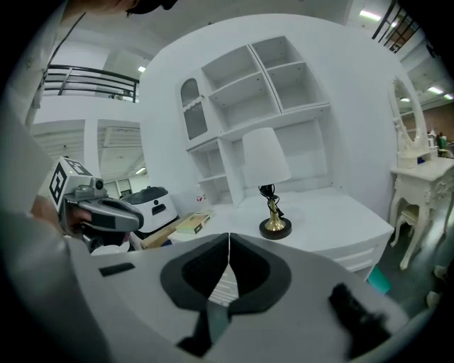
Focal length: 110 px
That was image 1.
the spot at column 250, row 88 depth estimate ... 25.3 in
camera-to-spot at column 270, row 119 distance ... 21.6 in
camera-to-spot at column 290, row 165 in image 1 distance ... 29.7 in
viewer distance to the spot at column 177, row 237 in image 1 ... 20.6 in
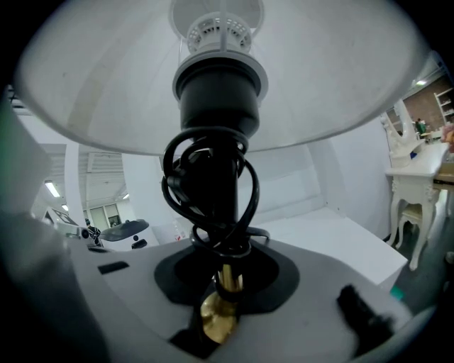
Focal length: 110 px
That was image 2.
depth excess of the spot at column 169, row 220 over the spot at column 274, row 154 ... 13.9 in
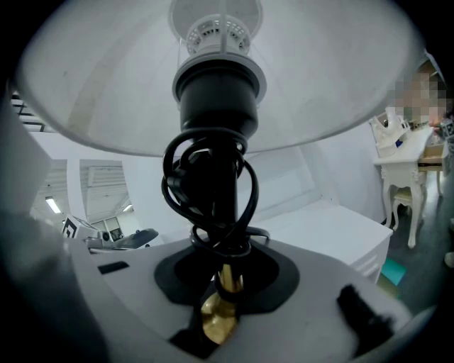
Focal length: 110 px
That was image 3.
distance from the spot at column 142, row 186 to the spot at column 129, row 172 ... 20.0 in
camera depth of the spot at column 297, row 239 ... 16.5 in
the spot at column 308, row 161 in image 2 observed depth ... 24.3 in
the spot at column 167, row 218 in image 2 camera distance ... 41.0 in
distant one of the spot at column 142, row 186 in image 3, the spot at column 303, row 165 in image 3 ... the spot at column 142, row 186 in image 3
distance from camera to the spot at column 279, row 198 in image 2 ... 27.1 in
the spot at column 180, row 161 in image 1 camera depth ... 47.4 in
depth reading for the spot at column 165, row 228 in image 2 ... 41.9 in
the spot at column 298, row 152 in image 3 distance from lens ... 28.6 in
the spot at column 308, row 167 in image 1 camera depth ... 27.6 in
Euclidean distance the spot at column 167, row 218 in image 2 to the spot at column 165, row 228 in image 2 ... 5.6 in
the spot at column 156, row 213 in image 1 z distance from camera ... 37.8 in
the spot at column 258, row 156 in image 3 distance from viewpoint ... 32.3 in
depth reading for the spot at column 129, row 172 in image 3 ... 55.1 in
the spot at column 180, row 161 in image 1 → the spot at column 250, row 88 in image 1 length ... 40.4 in
